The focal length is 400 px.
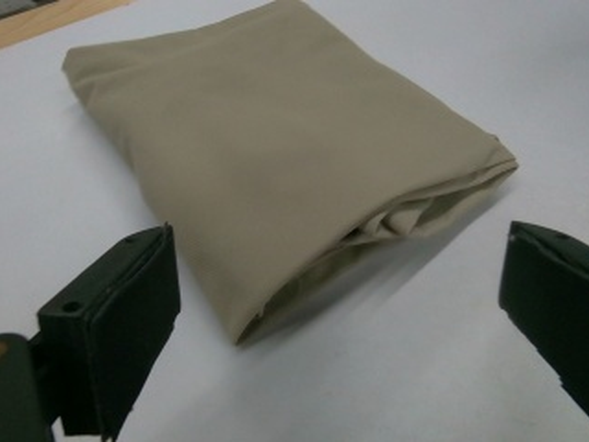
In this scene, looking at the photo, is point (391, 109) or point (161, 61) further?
point (161, 61)

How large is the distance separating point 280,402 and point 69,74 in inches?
7.73

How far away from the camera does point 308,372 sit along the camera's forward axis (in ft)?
0.465

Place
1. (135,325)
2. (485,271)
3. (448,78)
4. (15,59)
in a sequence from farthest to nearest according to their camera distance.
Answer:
1. (15,59)
2. (448,78)
3. (485,271)
4. (135,325)

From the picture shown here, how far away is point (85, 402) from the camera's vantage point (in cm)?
6.5

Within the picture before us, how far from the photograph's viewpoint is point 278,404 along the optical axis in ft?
0.445

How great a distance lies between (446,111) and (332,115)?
53mm

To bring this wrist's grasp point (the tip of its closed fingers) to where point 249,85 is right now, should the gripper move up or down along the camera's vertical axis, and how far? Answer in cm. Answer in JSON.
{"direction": "up", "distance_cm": 7.4}

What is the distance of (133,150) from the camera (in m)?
0.178

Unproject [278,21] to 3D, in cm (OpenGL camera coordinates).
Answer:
(-0.9, 11.4, -22.6)

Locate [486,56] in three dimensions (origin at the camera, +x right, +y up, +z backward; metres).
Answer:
(0.124, 0.107, -0.255)

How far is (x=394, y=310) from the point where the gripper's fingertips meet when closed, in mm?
58

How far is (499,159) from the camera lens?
0.169 metres

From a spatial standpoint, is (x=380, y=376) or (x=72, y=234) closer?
(x=380, y=376)

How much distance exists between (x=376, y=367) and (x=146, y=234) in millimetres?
95

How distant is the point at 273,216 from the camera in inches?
5.70

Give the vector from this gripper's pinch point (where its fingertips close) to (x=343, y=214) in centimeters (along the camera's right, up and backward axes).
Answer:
(0.5, 0.9, -2.5)

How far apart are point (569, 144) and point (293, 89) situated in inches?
5.79

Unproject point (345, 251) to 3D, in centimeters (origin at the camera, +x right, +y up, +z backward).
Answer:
(2.2, -1.3, -16.9)

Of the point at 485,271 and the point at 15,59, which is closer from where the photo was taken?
the point at 485,271

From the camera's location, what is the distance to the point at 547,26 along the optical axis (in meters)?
0.274

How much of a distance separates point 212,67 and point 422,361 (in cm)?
16.9

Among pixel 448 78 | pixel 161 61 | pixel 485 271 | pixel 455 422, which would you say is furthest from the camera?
pixel 448 78

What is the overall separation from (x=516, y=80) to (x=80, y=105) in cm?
26.2

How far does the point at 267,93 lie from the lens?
197 millimetres

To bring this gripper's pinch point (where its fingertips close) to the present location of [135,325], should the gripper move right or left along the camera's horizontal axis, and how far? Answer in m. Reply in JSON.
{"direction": "left", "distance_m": 0.042}

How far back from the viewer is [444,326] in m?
0.150
